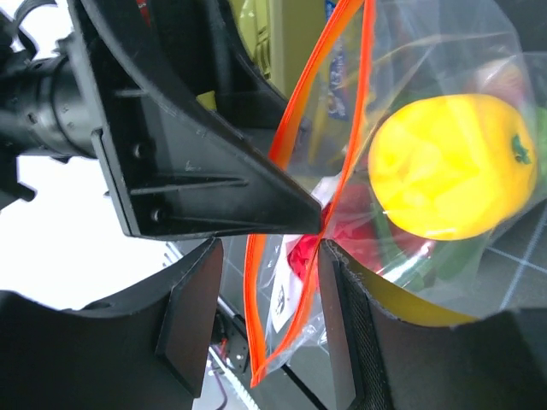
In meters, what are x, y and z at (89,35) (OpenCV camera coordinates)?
(-0.060, -0.055, 0.108)

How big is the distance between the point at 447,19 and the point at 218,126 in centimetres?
27.7

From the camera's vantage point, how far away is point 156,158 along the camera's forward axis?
0.14m

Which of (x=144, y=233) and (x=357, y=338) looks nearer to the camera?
(x=357, y=338)

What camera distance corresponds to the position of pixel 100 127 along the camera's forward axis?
122 mm

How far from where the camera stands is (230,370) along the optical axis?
24.73 inches

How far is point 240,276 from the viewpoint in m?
0.61

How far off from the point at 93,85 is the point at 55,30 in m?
0.63

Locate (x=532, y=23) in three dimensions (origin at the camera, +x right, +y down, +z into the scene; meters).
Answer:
(0.210, -0.148, 0.271)

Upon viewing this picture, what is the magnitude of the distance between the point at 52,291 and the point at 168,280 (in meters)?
0.81

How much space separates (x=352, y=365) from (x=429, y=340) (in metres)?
0.04

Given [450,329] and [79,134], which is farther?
[79,134]

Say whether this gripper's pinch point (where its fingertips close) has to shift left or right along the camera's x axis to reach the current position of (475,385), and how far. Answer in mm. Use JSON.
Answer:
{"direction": "right", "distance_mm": 26}

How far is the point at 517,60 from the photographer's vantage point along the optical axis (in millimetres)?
274

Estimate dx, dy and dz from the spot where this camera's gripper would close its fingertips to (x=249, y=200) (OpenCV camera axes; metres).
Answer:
(-0.008, -0.020, -0.013)

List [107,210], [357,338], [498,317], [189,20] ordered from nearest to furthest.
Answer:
[498,317]
[357,338]
[189,20]
[107,210]

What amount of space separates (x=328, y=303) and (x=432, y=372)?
69 millimetres

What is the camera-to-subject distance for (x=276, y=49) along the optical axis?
266 mm

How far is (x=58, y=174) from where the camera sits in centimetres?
66.3

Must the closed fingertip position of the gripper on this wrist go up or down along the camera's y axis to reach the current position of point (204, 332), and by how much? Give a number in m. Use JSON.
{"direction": "down", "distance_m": 0.025}

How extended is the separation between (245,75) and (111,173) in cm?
8.9

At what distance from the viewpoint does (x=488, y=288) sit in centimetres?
29.7

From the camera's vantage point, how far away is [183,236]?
144 millimetres

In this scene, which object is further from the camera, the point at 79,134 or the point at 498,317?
the point at 79,134

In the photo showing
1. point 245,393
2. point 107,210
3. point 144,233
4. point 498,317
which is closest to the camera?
point 498,317

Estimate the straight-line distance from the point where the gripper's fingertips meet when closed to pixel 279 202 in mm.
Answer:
24

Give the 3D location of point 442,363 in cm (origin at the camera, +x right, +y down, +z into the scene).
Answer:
(2.3, 2.2, 4.6)
